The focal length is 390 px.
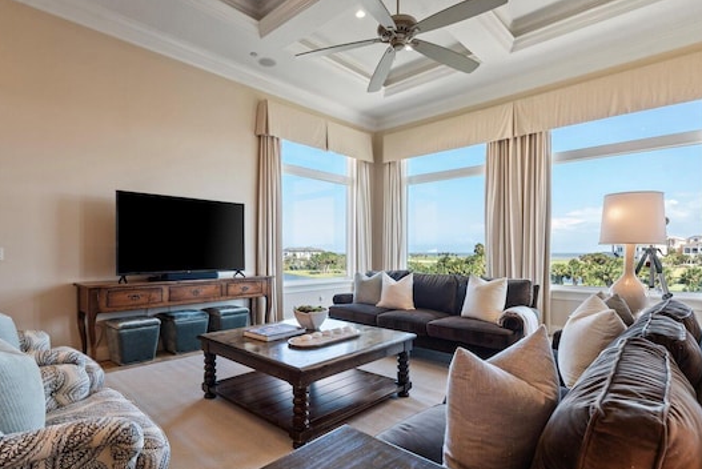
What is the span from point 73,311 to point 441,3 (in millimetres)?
4482

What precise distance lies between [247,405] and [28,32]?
370 cm

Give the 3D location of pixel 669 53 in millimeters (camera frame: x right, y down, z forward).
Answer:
(3159, -1788, 4165)

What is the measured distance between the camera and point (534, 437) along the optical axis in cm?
101

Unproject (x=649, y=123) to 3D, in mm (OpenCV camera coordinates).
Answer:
(3155, -1170, 4394)

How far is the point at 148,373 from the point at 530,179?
4.70m

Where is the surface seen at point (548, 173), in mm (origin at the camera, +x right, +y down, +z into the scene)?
(2358, -719, 4889)

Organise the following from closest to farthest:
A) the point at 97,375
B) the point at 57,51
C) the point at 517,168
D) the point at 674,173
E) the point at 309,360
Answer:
1. the point at 97,375
2. the point at 309,360
3. the point at 57,51
4. the point at 674,173
5. the point at 517,168

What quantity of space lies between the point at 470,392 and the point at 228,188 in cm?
433

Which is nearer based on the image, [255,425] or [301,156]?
[255,425]

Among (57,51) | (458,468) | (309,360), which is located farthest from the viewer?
(57,51)

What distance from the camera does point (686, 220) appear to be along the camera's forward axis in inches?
165

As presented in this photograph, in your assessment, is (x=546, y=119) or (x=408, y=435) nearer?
(x=408, y=435)

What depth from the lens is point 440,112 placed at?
5939 mm

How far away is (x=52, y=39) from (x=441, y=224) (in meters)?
5.13

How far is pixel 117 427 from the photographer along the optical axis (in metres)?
1.14

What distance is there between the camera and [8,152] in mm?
3255

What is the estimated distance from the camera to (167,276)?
158 inches

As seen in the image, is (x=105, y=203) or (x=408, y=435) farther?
(x=105, y=203)

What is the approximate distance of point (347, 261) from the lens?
6.48 m

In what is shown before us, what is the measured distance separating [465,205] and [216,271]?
3.62 metres

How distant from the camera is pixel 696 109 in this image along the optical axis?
13.7 ft

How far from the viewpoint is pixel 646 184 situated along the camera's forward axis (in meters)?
4.43
